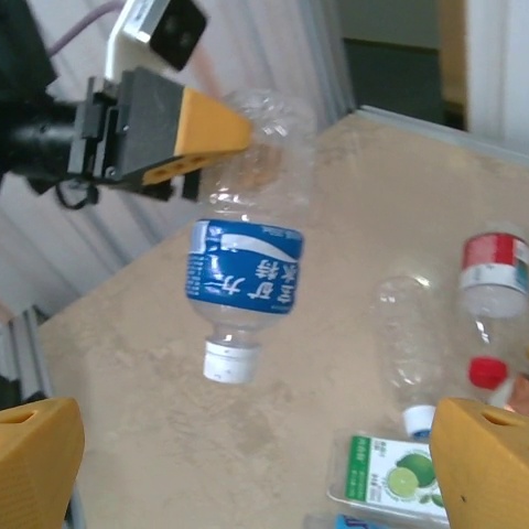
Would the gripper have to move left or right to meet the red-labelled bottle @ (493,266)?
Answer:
right
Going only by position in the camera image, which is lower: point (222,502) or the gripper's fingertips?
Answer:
point (222,502)
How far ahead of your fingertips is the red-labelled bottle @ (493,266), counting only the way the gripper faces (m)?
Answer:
about 0.311 m
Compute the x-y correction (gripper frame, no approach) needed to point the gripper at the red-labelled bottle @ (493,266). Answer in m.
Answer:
right by 0.232 m; down by 0.122 m
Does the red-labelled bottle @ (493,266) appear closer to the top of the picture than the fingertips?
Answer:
yes
